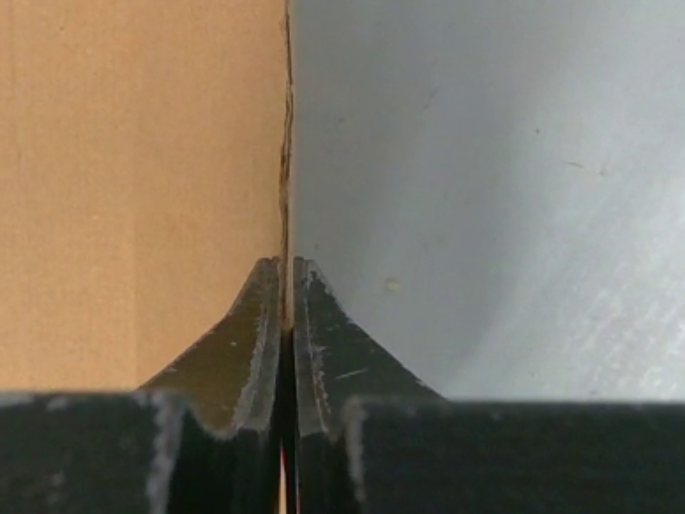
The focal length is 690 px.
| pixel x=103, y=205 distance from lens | 22 cm |
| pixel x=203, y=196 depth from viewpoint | 21 cm |
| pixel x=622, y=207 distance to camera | 21 cm |
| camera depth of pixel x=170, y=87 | 21 cm |
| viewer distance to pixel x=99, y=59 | 22 cm |
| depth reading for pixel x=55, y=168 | 22 cm |
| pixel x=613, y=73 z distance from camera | 21 cm |
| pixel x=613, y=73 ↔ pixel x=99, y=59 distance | 16 cm |
